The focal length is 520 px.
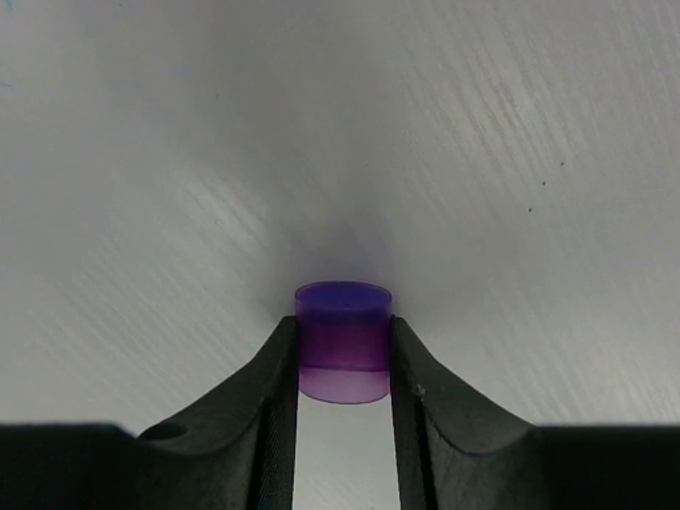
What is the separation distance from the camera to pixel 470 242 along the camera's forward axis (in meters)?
0.14

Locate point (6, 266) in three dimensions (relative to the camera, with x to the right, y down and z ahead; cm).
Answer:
(-9.3, 0.3, 14.6)

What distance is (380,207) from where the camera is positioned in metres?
0.14

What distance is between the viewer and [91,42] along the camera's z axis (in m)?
0.12

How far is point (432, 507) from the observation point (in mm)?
64

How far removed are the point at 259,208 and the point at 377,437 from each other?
0.09 metres

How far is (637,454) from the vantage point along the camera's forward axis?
3.3 cm

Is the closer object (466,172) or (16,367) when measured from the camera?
(466,172)

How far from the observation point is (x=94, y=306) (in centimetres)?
15.1

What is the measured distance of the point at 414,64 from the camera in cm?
12.1

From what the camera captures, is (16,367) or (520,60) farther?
(16,367)

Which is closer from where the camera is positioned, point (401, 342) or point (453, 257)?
point (401, 342)

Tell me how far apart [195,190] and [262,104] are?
0.03m

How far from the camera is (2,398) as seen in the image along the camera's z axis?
167 mm

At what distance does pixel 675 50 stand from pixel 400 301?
0.298ft

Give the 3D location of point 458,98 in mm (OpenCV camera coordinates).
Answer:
(28, -37, 124)

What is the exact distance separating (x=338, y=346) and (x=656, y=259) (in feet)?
0.30

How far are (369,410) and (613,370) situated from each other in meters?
0.08

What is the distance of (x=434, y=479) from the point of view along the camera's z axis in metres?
0.06

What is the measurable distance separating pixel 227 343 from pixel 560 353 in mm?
100

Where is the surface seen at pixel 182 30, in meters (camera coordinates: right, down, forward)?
(-0.036, -0.051, 0.119)
